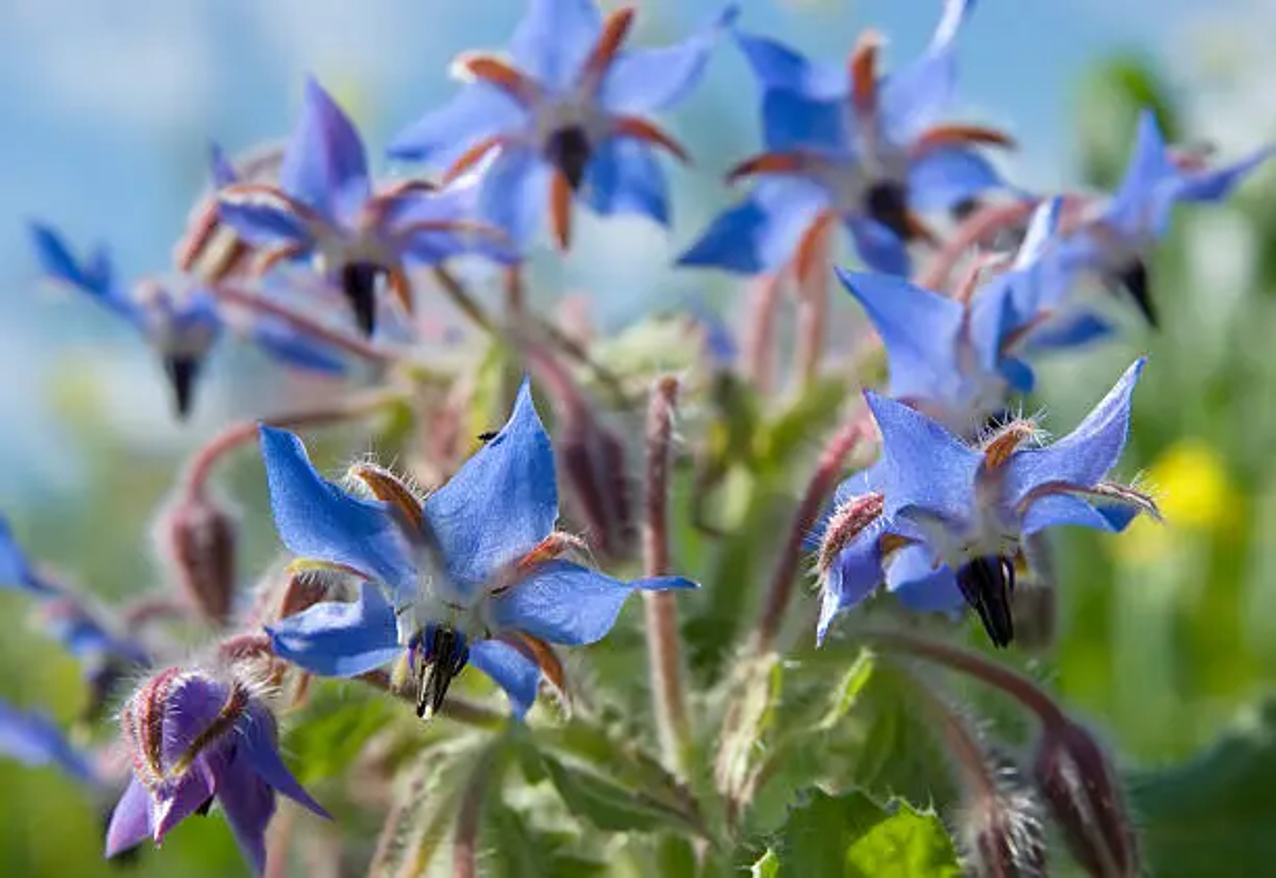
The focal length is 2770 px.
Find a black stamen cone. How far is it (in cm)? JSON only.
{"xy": [991, 595], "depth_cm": 15.8}
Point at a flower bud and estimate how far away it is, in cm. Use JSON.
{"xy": [203, 553], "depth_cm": 20.6}
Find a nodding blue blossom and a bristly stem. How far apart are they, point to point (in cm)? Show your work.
Nodding blue blossom: at (445, 566), depth ≈ 15.5 cm
Bristly stem: at (659, 564), depth ≈ 17.5 cm
Gap across the image ≈ 1.2 cm
Depth gap = 17.5 - 15.5 = 2.0 cm
Straight-line distance = √(gap across the image² + depth gap²) = √(1.2² + 2.0²) = 2.3 cm
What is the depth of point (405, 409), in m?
0.208
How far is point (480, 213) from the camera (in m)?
0.190
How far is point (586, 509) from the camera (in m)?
0.190
